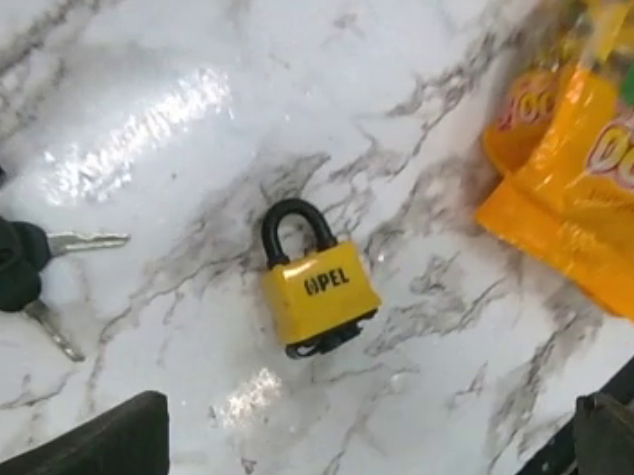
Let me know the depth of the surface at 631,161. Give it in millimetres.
About 346 millimetres.

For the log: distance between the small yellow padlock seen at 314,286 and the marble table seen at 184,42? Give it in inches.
About 5 inches.

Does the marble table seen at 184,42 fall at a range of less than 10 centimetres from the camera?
No.

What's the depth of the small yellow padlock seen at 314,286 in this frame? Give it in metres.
About 0.32 metres.

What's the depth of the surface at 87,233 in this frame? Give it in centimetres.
About 31 centimetres.

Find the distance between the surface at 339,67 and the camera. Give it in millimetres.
About 360 millimetres.

